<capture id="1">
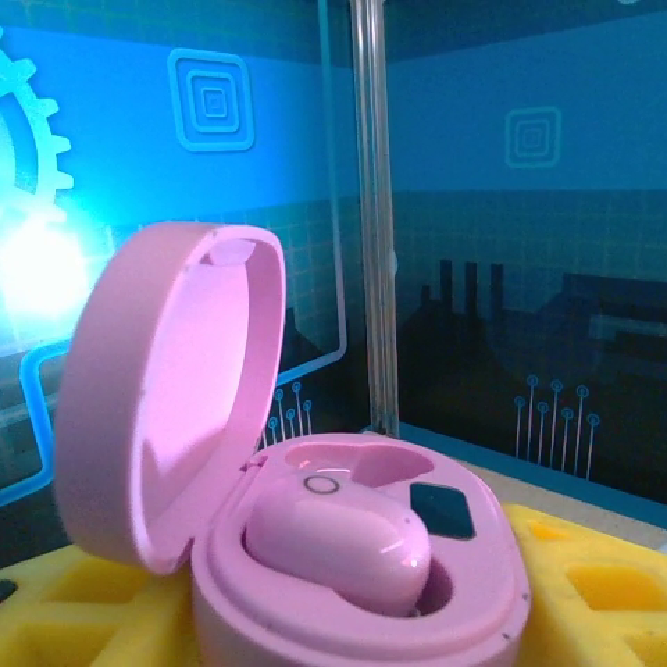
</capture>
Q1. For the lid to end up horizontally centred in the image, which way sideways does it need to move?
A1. right

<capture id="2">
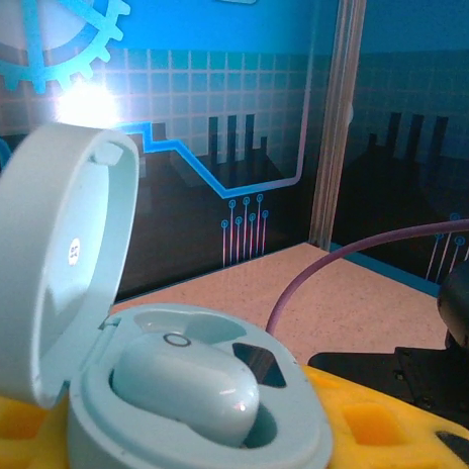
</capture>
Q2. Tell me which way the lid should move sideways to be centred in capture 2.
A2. right

